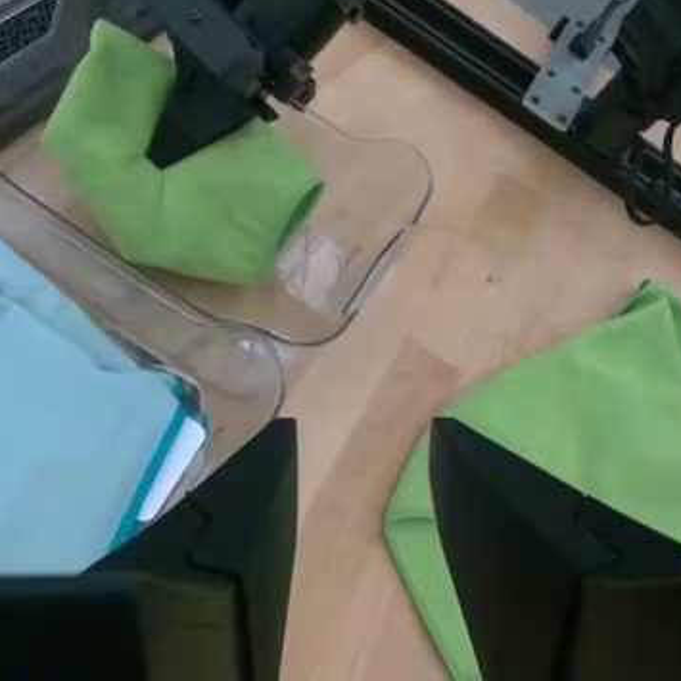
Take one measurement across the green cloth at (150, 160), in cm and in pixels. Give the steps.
Physical size ~ 13.9 cm
Endpoints: (60, 99), (280, 249)
Size in pixels = sqrt((280 - 60)**2 + (249 - 99)**2) = 266 px
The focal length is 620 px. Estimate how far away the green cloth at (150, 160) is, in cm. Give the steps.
Distance from the camera = focal length * physical size / size in pixels = 620 * 13.9 / 266 = 32.4 cm
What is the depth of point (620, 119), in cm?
56.7
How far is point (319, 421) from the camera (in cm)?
40.1
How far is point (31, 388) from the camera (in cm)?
29.3
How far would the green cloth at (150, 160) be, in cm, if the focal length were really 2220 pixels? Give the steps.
Distance from the camera = focal length * physical size / size in pixels = 2220 * 13.9 / 266 = 116.0 cm
